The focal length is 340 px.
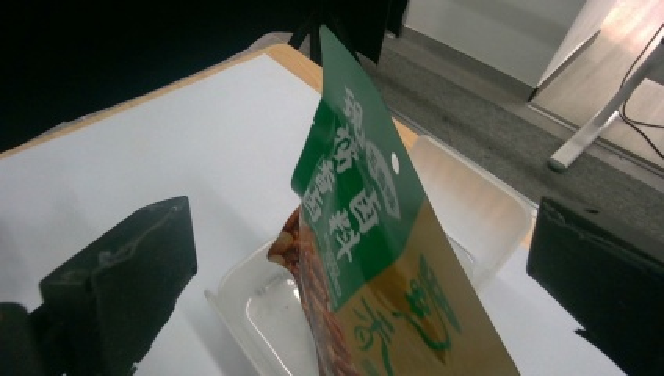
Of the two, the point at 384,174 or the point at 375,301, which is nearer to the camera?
the point at 384,174

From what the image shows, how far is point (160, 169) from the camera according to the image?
40.2 cm

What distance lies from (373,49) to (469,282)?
5.148ft

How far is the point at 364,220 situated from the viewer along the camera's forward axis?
0.174 metres

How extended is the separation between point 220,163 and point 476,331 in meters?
0.365

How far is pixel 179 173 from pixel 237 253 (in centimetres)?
13.2

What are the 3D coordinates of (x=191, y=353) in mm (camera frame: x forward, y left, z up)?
(284, 117, -139)

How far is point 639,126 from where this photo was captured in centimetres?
150.3

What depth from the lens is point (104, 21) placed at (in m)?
1.008

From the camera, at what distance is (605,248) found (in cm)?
6.6

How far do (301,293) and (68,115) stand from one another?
3.964 ft

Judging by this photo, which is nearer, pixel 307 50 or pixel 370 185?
pixel 370 185

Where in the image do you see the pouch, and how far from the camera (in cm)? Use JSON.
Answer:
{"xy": [368, 235], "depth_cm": 17.1}

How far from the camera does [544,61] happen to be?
145.9cm

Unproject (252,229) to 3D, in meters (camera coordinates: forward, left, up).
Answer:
(0.358, 0.082, -0.044)

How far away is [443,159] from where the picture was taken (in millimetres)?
325

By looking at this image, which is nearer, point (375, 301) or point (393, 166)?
point (393, 166)

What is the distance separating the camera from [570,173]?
1.324 meters
